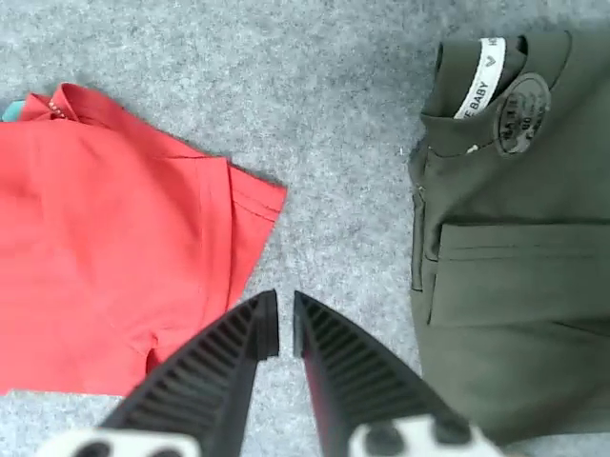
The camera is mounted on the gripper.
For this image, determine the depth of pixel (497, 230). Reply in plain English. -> About 229 millimetres from the camera.
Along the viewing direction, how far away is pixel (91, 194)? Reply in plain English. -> 204 millimetres or so.
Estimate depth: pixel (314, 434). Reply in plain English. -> Depth: 263 millimetres.
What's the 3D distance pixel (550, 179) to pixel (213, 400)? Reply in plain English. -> Best guess: 207 millimetres.
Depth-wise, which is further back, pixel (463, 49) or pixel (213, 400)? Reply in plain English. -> The more distant is pixel (463, 49).
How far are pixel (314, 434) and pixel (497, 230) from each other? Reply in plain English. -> Roughly 161 millimetres in a straight line.
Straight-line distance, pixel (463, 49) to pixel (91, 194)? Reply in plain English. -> The distance is about 188 millimetres.
